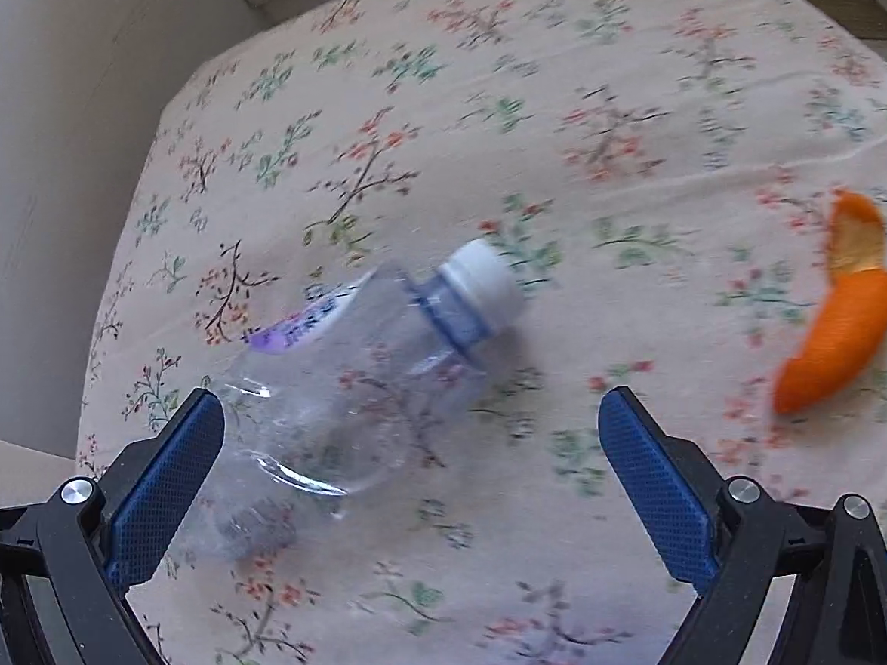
Q: The white cap — how long is it?
A: I'd put the white cap at 3.0 centimetres.
Q: distance from camera to the white cap?
A: Looks like 14.9 centimetres.
Q: Estimate the white cap's real width, not how big it looks in the image.
A: About 1.8 centimetres.
